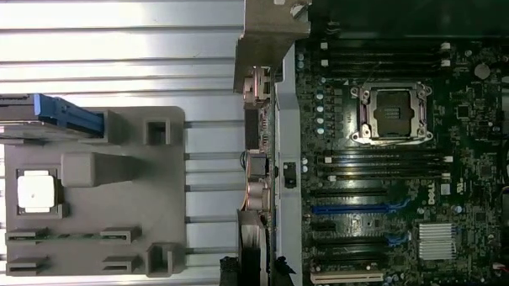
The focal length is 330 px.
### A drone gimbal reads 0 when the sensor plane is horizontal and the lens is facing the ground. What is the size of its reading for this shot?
5 degrees.

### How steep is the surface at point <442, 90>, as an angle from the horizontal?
1 degree.

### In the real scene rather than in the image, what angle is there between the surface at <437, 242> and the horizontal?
4 degrees.

